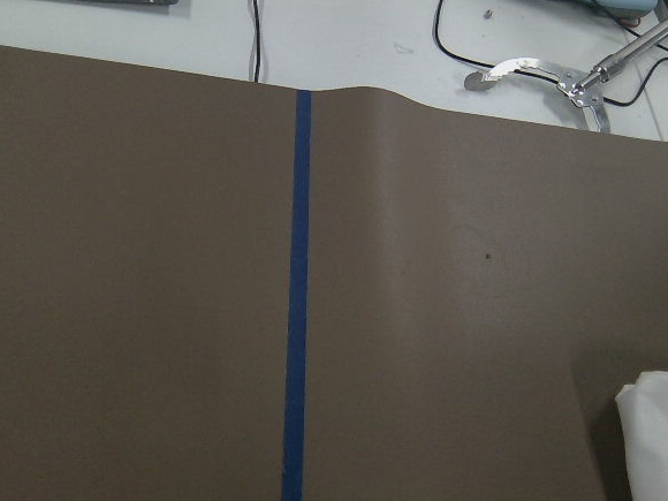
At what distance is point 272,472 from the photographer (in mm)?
258

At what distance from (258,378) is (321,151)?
0.153 m

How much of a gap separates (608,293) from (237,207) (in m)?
0.242

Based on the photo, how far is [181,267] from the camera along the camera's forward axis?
0.295 meters

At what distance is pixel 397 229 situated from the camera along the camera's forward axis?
335 mm

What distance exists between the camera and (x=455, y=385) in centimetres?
29.7

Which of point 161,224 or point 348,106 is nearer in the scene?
point 161,224

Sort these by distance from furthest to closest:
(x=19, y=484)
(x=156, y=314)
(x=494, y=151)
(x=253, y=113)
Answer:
(x=494, y=151)
(x=253, y=113)
(x=156, y=314)
(x=19, y=484)

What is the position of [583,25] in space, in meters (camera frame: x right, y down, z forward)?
(0.299, -0.270, 0.643)

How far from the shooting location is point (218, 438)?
0.854 ft

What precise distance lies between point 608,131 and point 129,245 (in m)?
0.481

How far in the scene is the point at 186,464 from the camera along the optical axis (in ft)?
0.827

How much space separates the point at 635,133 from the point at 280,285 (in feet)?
1.553

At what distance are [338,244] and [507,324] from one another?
0.112 m

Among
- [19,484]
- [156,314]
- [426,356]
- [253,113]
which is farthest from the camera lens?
[253,113]

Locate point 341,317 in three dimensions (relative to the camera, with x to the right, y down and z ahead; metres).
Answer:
(0.004, 0.038, 0.301)

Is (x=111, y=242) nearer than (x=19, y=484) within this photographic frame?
No

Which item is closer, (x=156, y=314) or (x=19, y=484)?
(x=19, y=484)

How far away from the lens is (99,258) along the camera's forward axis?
0.288 m

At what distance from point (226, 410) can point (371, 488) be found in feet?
0.267

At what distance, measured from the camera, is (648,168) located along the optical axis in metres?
0.406

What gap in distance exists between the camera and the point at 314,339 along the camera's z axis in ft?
0.960

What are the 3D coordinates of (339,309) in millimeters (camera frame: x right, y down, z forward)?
(3, 33, 303)
